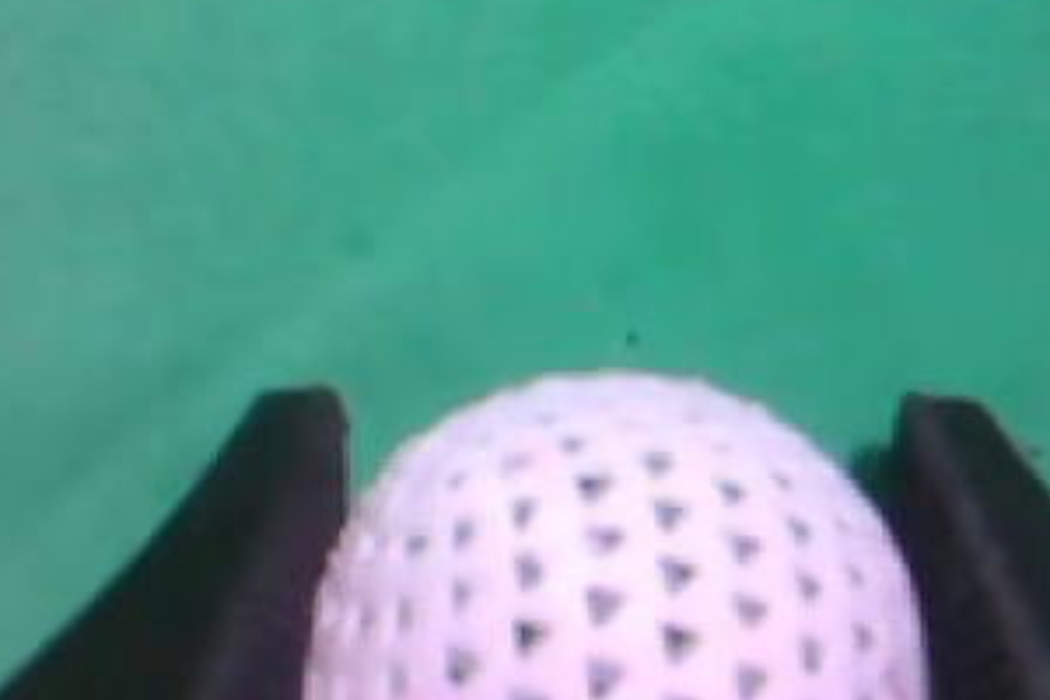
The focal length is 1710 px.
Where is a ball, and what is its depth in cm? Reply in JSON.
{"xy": [617, 687], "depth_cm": 8.9}
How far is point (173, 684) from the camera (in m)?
0.081
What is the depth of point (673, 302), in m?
0.120
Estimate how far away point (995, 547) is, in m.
0.096
